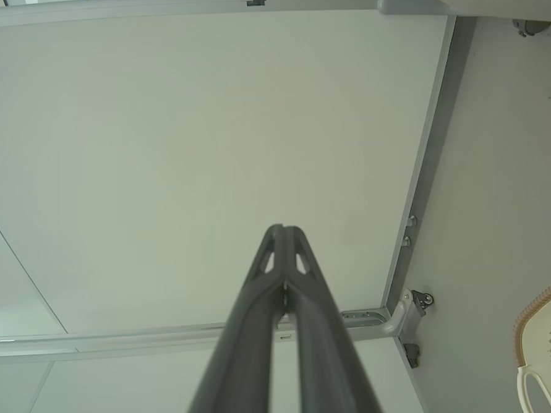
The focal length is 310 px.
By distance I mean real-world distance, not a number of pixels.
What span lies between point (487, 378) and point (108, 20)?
1150mm

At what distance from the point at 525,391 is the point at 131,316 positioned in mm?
1084

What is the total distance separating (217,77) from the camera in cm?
67.3

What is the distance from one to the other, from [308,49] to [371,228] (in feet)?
1.76

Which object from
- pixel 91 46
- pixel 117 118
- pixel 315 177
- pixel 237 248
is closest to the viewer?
pixel 91 46

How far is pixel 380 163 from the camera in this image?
812 mm

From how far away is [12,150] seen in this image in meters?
0.71

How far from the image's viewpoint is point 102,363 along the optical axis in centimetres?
99.7

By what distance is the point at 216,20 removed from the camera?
615 mm

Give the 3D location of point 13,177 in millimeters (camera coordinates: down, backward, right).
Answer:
(-73, -751, -667)

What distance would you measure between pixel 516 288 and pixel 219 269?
0.76 meters

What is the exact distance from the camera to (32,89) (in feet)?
2.14

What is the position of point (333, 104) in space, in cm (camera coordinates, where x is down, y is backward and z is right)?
(-24.1, -72.0, 13.7)

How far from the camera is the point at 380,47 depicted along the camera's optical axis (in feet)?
2.16

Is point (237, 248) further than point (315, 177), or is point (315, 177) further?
point (237, 248)

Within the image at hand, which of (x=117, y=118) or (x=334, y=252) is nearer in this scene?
(x=117, y=118)

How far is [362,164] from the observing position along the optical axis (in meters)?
0.81

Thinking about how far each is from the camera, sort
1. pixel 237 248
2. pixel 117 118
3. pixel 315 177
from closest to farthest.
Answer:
pixel 117 118, pixel 315 177, pixel 237 248

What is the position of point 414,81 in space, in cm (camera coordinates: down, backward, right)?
(-29.1, -70.3, 32.4)

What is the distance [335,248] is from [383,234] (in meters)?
0.15

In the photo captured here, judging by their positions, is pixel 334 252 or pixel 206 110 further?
pixel 334 252

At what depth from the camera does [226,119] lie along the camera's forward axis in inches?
28.44

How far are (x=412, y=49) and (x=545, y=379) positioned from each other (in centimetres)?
64.7
